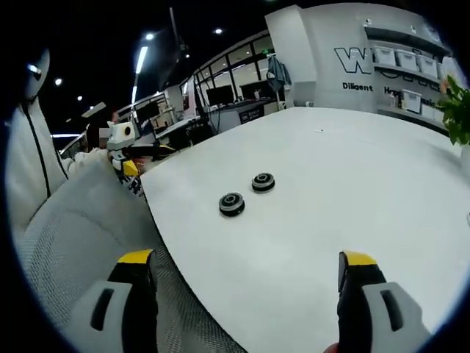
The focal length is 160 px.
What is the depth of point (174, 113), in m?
4.150
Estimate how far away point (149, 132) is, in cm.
337.5
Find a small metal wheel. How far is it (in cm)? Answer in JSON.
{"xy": [230, 202], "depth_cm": 24.6}
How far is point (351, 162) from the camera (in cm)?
28.9
